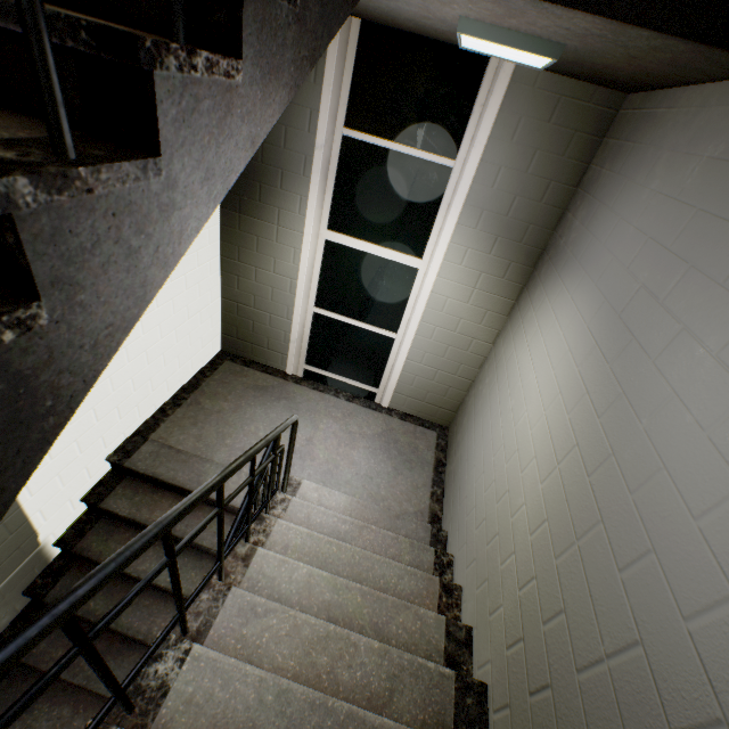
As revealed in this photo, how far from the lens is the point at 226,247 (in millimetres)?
3811

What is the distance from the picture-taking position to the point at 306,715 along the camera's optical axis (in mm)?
1417

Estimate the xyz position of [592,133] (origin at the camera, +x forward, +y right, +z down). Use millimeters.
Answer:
(2619, 1641, -1657)

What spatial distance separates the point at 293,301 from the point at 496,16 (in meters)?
2.88

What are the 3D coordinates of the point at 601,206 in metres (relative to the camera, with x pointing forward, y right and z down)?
(2.28, 1.49, -0.99)

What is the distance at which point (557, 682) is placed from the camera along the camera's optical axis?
4.37ft

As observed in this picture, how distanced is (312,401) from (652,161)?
3.50 meters

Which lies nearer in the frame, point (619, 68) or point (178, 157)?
point (178, 157)

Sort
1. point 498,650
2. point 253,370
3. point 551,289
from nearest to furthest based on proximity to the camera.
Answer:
1. point 498,650
2. point 551,289
3. point 253,370

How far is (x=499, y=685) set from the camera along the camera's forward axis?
1.68 meters

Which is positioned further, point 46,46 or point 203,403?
point 203,403

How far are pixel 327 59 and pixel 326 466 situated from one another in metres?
3.40

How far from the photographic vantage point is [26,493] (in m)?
2.49

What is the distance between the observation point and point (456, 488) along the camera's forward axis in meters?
3.33

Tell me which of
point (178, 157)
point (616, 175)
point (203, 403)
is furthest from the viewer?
point (203, 403)

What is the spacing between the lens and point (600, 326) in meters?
1.84

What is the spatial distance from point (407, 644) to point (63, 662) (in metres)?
1.70

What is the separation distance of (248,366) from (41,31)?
415cm

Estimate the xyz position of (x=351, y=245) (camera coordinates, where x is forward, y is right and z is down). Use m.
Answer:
(3.65, -0.13, -1.19)

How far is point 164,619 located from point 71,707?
2.46 feet

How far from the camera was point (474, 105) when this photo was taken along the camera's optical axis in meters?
2.82

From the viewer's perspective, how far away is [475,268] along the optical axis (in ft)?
10.9

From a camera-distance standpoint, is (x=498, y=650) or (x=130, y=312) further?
(x=498, y=650)
